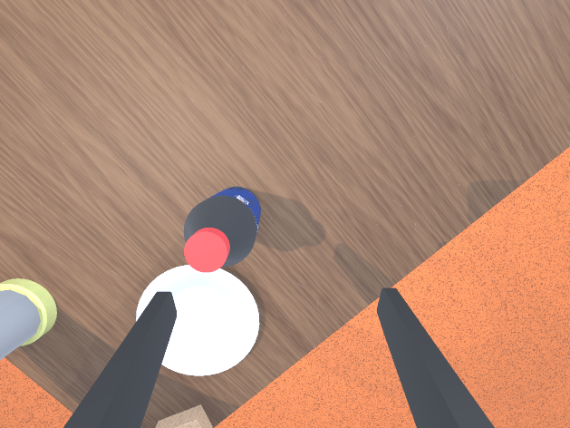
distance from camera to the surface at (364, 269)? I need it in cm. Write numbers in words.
Forty centimetres.
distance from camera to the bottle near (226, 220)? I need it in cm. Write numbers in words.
Twenty-two centimetres.
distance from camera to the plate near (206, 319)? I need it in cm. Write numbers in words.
Thirty-nine centimetres.
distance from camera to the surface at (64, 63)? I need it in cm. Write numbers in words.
Thirty-three centimetres.
